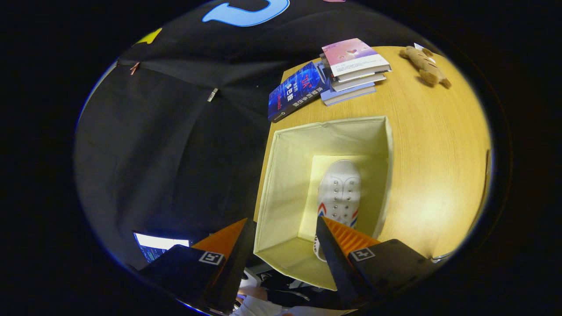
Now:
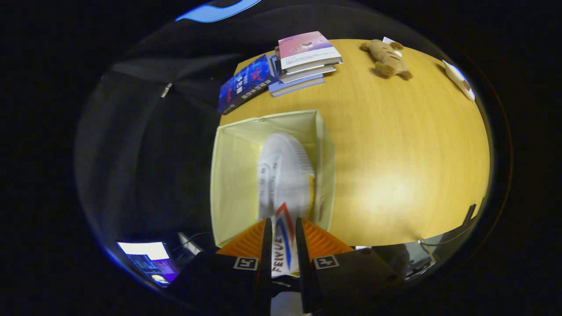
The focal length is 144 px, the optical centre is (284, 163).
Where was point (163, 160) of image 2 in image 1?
[207, 163]
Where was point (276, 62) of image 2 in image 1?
[325, 69]
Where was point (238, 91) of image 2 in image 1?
[288, 98]
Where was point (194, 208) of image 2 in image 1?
[233, 212]
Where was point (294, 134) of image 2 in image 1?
[356, 143]
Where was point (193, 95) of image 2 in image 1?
[240, 101]
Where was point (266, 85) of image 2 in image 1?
[318, 93]
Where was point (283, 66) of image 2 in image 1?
[335, 74]
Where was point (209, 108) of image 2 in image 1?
[256, 116]
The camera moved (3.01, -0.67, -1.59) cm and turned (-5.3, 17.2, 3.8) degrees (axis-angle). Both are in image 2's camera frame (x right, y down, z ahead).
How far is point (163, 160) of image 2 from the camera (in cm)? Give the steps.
In image 1: (207, 163)
Lens distortion: too large to triangulate
Depth ≈ 59.7 cm
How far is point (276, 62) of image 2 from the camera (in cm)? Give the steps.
In image 1: (325, 69)
Lens distortion: too large to triangulate
Depth ≈ 35.2 cm
